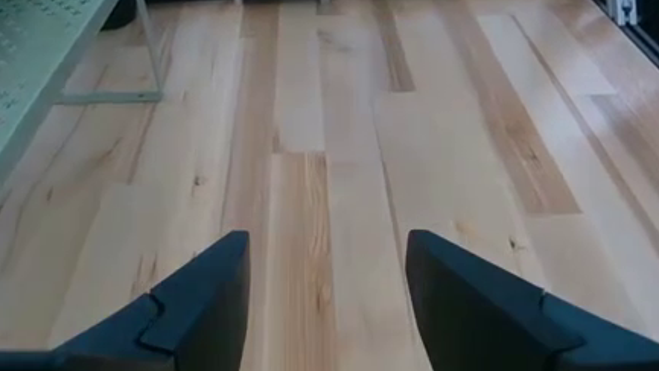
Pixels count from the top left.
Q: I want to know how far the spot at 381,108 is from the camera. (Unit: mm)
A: 445 millimeters.
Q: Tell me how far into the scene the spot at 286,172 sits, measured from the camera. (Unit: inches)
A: 15.3 inches.
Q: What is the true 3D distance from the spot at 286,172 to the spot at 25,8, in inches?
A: 8.4 inches.
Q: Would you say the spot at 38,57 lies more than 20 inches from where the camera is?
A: No.
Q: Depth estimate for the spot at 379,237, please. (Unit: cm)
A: 34.4 centimeters.
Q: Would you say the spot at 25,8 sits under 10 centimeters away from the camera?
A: No.
